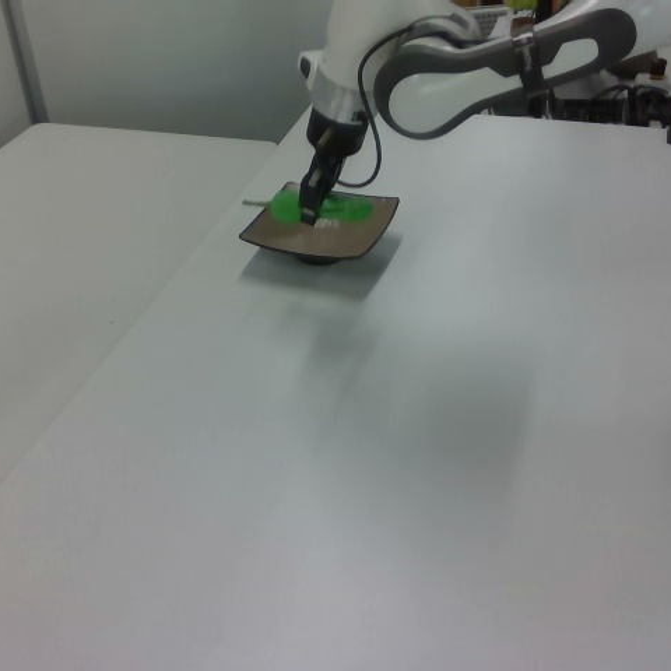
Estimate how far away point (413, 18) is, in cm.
94.2
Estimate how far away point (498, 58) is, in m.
0.850
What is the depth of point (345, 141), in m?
1.058
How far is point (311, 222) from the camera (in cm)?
116.7
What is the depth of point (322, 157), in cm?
107.9
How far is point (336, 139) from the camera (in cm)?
105.5
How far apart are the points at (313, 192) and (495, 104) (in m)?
0.276
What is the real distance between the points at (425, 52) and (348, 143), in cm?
19.9
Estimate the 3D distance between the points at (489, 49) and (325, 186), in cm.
32.0
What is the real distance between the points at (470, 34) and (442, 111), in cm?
11.8
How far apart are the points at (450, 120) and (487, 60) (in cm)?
7.2
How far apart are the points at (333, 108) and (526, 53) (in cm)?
25.0
